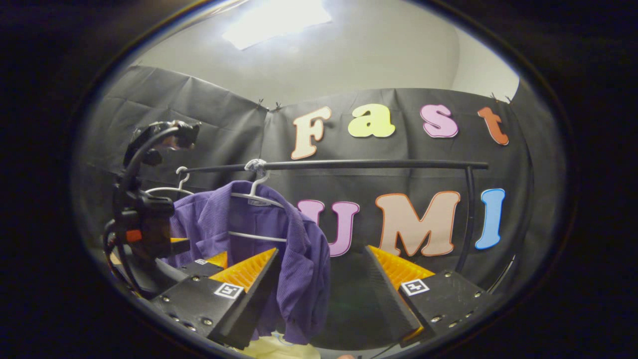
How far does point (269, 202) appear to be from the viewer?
34.4cm

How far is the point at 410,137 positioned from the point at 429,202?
0.348 meters

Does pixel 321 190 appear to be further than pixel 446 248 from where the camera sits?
Yes

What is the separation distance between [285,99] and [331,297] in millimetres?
1610

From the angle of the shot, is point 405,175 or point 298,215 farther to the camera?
point 405,175

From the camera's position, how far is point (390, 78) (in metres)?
0.747

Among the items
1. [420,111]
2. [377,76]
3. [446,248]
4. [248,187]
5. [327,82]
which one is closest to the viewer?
[248,187]

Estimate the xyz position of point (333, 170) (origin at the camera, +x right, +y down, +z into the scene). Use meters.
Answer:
(0.063, -0.067, 0.732)

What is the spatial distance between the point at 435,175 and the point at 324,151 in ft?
1.794

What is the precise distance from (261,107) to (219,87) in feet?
1.423

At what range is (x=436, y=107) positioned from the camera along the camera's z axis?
582 millimetres

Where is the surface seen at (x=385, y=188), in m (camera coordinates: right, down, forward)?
(0.263, 0.024, 0.601)

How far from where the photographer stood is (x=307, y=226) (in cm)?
42.7

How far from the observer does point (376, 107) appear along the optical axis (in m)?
0.743

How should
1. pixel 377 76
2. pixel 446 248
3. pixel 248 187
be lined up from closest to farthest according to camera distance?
pixel 248 187 < pixel 446 248 < pixel 377 76

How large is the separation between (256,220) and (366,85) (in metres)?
1.085

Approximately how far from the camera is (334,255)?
64.2 centimetres

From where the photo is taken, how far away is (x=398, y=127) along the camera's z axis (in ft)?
2.154

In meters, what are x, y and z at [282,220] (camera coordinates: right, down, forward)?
(-0.085, 0.096, 0.344)

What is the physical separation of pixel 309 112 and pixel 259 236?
947mm

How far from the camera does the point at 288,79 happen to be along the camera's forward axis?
3.319 ft

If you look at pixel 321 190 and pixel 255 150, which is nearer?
pixel 321 190

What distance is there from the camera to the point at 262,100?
46.90 inches
